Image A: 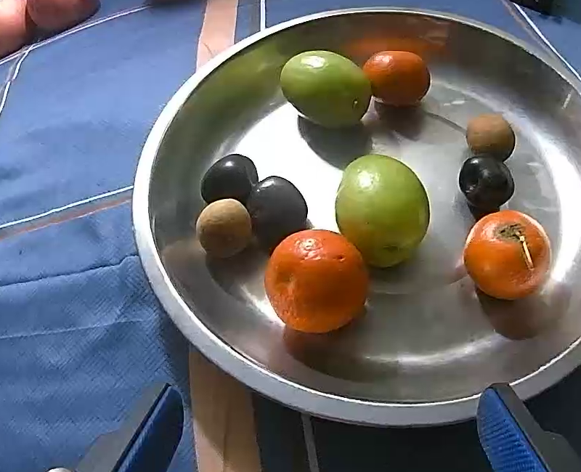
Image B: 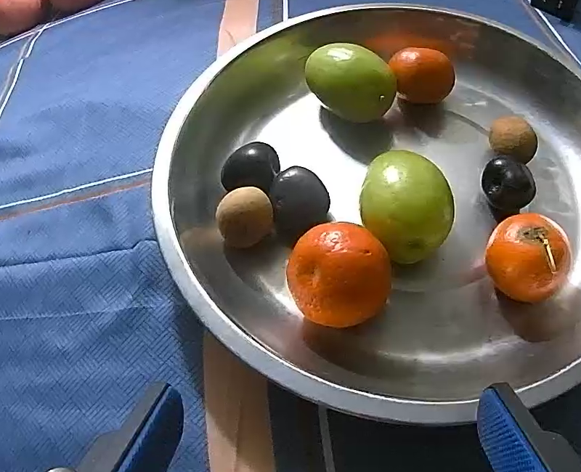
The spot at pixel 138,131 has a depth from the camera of 242 mm.
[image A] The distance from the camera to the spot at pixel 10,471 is 159 mm.
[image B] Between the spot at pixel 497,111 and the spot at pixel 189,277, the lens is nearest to the spot at pixel 189,277.
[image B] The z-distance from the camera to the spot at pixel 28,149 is 257 mm.
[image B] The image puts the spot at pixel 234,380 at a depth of 166 mm.
